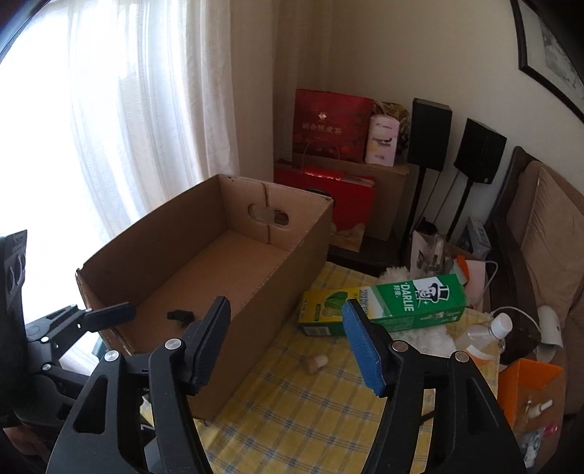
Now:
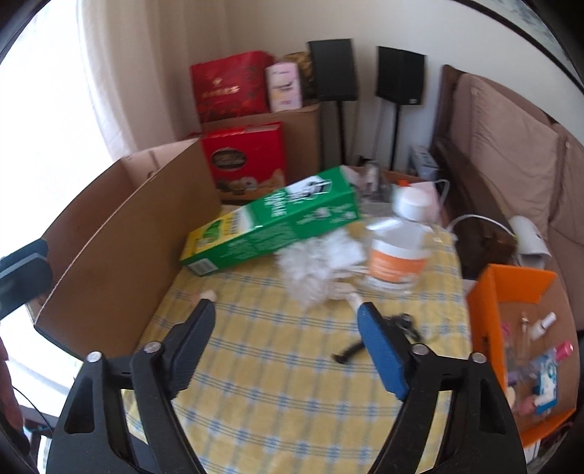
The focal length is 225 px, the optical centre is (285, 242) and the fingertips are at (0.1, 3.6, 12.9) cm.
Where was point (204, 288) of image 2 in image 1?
[312, 349]
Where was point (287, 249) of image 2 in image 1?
[401, 335]
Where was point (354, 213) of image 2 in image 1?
[457, 317]
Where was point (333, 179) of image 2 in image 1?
[449, 286]
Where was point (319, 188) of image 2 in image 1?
[439, 292]
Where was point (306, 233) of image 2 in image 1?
[418, 325]
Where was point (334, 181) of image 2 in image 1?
[450, 288]
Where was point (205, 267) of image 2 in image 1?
[319, 331]
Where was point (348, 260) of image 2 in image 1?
[443, 352]
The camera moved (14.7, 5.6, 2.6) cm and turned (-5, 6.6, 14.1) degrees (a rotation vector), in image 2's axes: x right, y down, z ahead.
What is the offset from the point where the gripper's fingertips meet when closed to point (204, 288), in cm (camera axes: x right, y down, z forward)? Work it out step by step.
Match in image 1: (312, 349)
Lens distortion: too large to triangulate
Depth: about 29.0 cm
Right of the camera: about -11.2 cm
Down from the camera: about 6.3 cm
Offset = (right, down, depth) - fingertips = (-11.2, 6.3, 29.0) - (0.1, 3.6, 12.9) = (-11.3, 2.7, 16.1) cm
Between the fingers? no
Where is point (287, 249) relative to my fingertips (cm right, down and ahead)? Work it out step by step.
Match in image 1: (401, 335)
Lens distortion: too large to triangulate
Depth: about 25.9 cm
Right of the camera = (x - centre x) * depth / focal length = (287 - 285) * 25.9 / 225 = 0.2 cm
Down from the camera = (y - centre y) * depth / focal length = (249 - 242) * 25.9 / 225 = 0.8 cm
Offset = (right, down, depth) - fingertips = (0.2, 0.8, 25.9) - (0.1, 3.6, 12.9) = (0.1, -2.8, 13.0) cm
Between the fingers? no
